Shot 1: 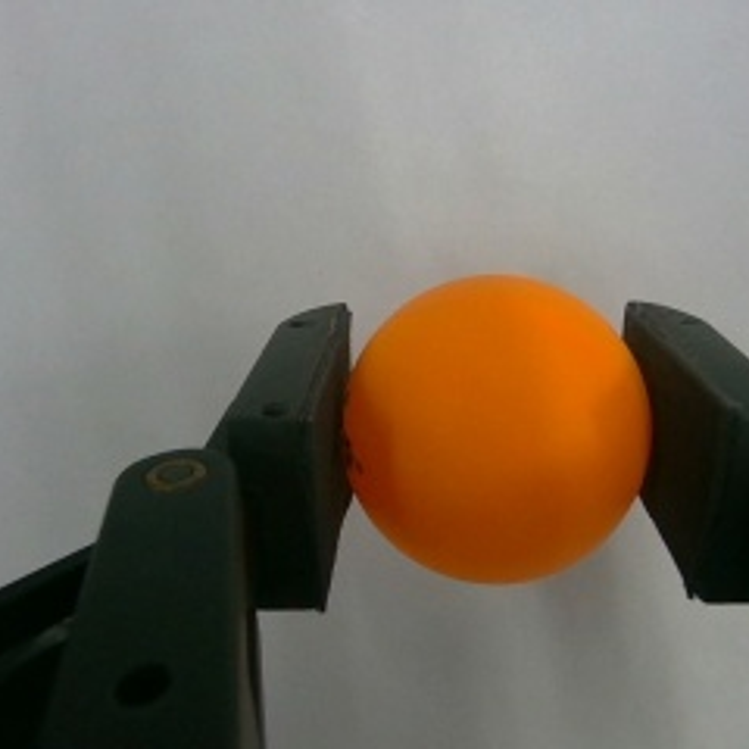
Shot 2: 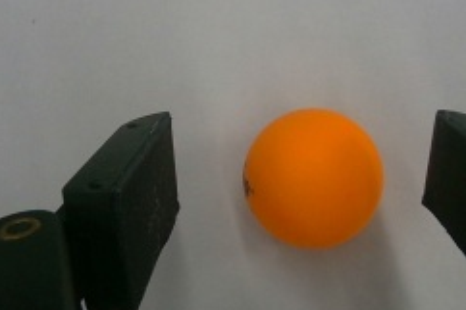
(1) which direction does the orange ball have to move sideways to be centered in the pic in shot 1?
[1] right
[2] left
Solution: 2
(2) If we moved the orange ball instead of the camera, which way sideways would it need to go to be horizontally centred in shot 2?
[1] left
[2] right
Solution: 1
